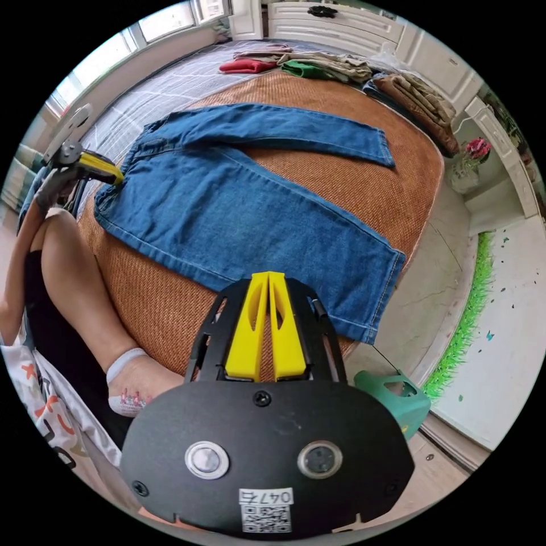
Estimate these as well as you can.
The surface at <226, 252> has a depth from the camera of 20.2 centimetres.
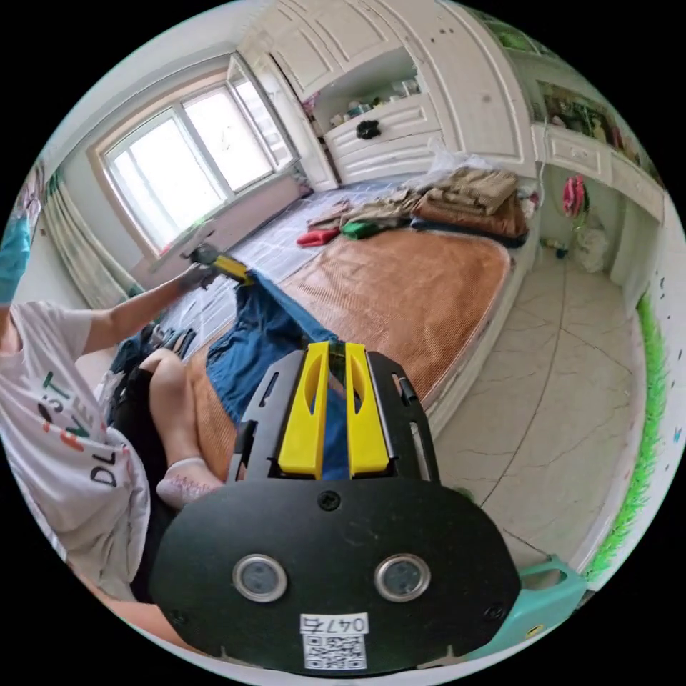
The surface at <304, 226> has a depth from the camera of 119.1 centimetres.
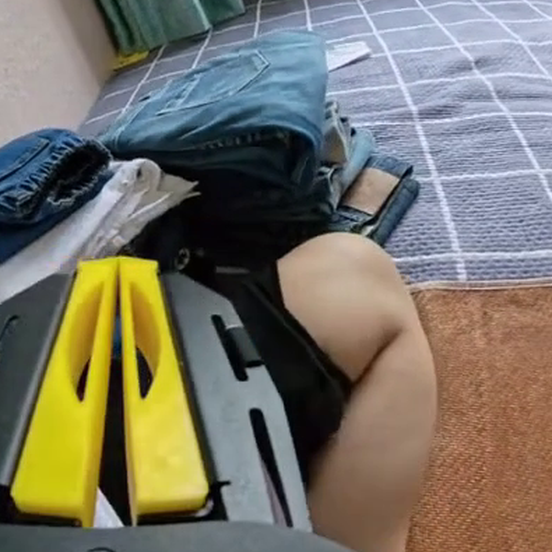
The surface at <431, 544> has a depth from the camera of 27.5 centimetres.
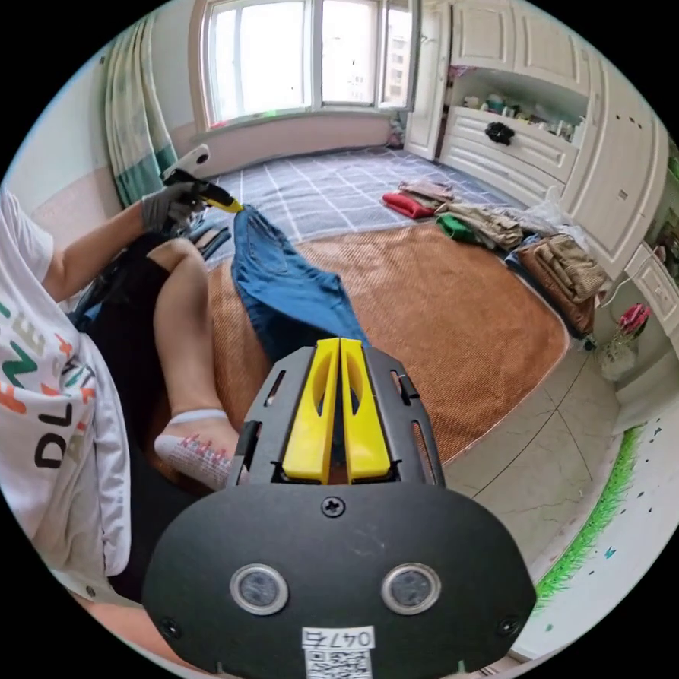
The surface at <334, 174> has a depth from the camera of 112.9 centimetres.
